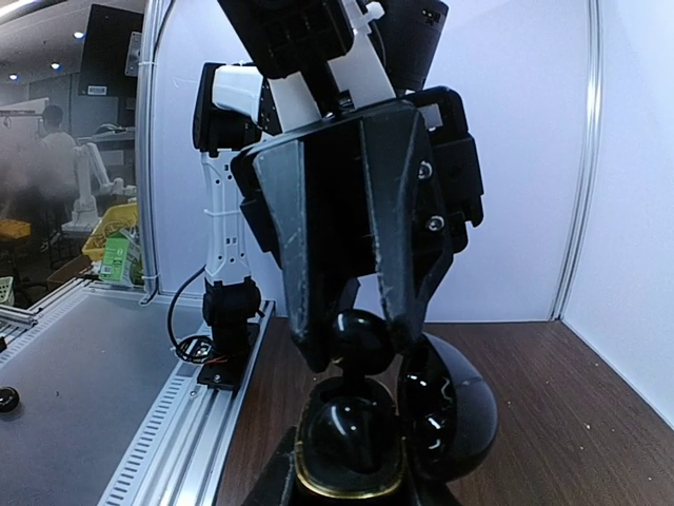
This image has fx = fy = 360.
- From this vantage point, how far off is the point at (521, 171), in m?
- Roughly 0.720 metres.
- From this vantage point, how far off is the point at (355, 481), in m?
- Roughly 0.062 metres.
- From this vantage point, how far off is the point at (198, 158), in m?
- Roughly 0.691 metres.
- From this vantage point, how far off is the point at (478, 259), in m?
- Roughly 0.780 metres.
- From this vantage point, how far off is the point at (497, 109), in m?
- Roughly 0.677 metres.
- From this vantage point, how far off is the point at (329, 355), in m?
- Roughly 0.087 metres.
